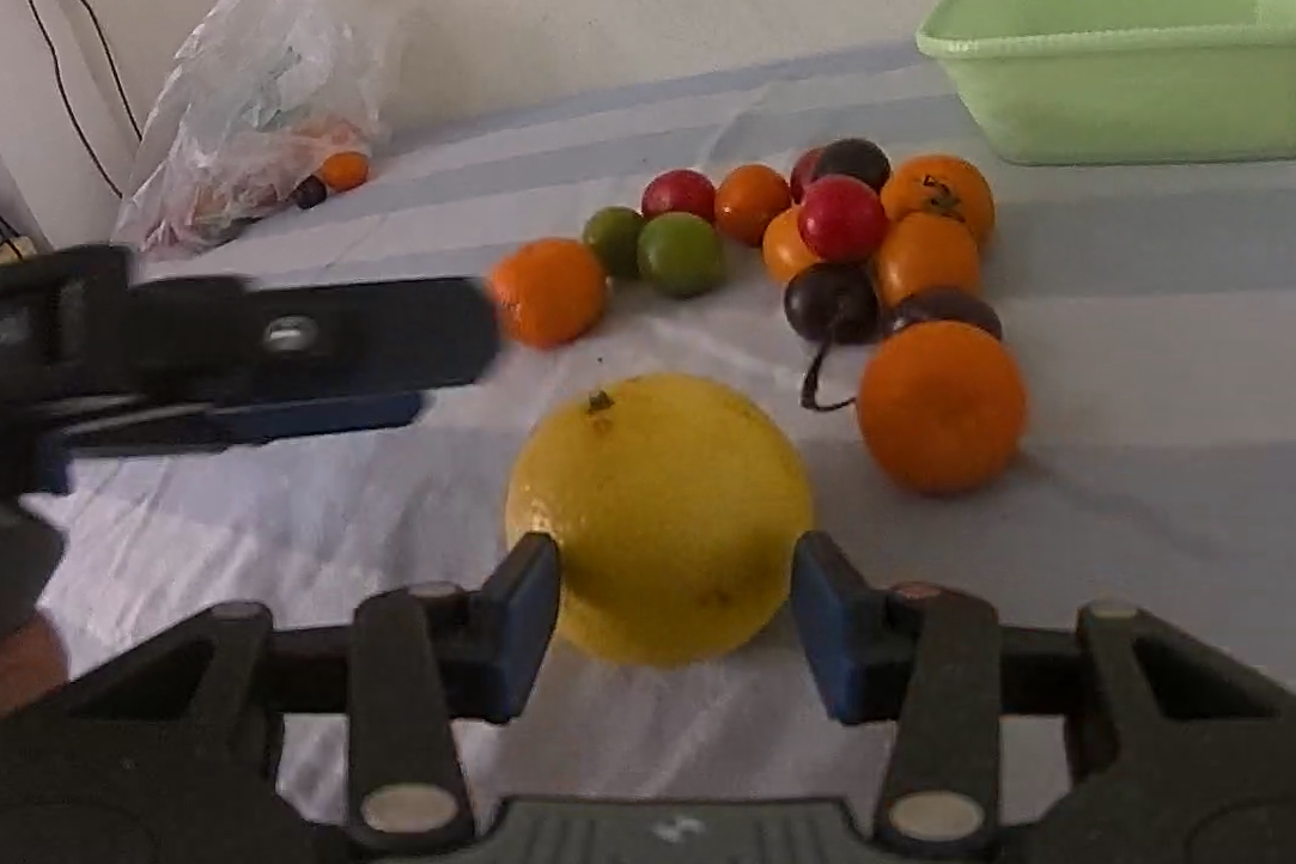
Operator: If two balls were rolled at equal speed straight from the camera, one to the big round fruit at pixel 669,490 and one to the small round fruit at pixel 682,257, which object would be hit later, the big round fruit at pixel 669,490 or the small round fruit at pixel 682,257?
Robot: the small round fruit
Operator: Hit the green basket at pixel 1142,52 sideways toward the farthest side edge of the frame. Which way is that, left or right?
Robot: left
